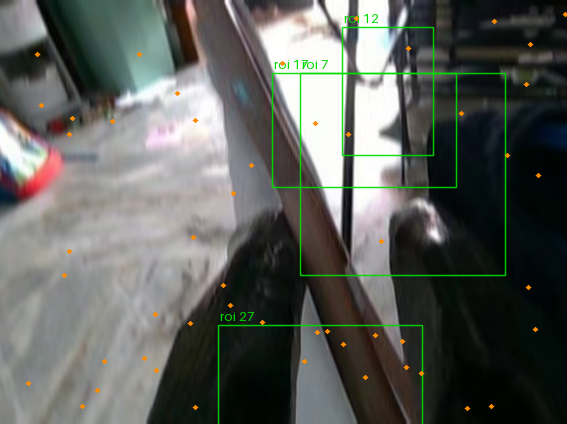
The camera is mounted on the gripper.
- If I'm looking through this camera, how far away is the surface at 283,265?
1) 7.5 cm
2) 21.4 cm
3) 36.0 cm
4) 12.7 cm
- 1)
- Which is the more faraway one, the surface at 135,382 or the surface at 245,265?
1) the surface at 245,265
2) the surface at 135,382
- 2)
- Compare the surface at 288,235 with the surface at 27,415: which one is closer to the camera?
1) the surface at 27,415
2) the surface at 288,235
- 2)
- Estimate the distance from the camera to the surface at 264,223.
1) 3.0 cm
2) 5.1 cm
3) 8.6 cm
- 3)
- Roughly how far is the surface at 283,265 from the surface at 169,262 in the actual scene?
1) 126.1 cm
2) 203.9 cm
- 1)
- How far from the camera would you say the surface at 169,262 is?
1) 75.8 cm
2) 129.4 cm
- 2)
